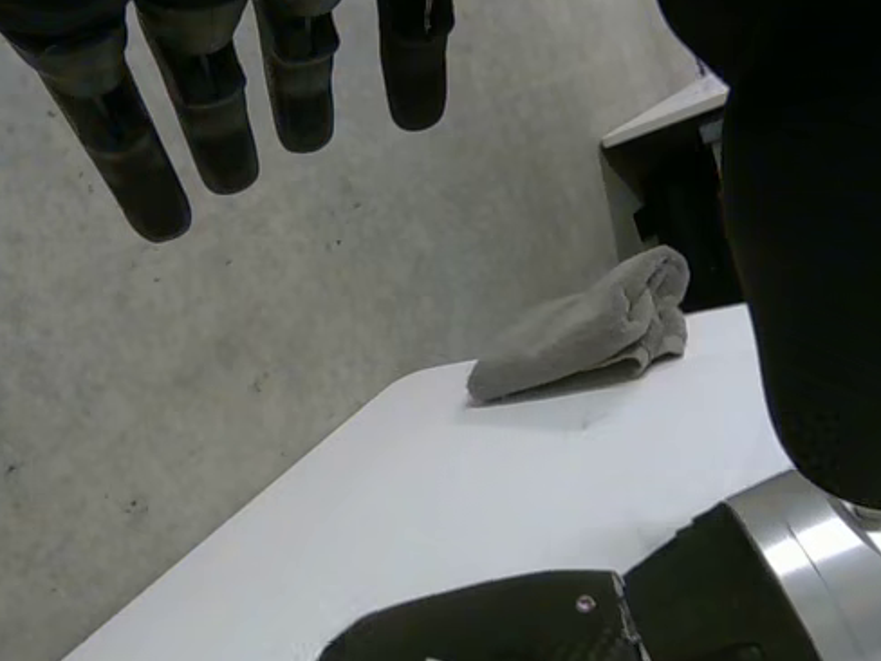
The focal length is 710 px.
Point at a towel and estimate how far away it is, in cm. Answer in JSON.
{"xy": [625, 324], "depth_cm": 64.1}
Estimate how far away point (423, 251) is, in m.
1.12
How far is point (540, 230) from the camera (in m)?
1.44
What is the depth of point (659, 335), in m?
0.66
